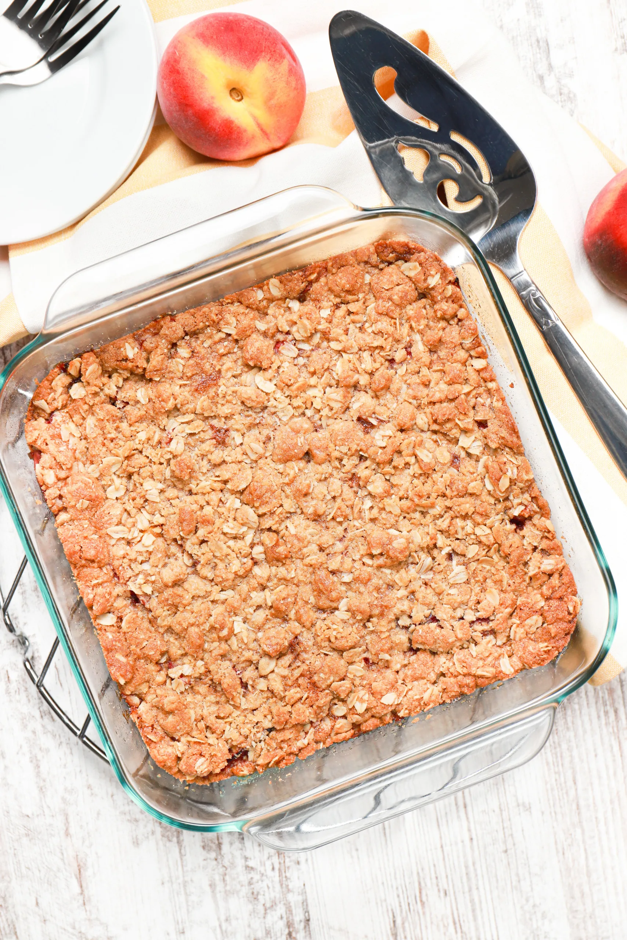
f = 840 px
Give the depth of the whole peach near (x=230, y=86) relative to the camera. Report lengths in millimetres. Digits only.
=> 365
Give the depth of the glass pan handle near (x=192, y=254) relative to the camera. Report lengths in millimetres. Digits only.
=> 368
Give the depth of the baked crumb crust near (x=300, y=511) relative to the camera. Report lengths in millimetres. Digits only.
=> 363
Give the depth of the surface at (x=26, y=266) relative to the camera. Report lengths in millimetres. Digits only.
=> 380
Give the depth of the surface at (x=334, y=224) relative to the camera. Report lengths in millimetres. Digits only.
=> 355
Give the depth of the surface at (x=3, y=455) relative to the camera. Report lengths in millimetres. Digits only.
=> 350
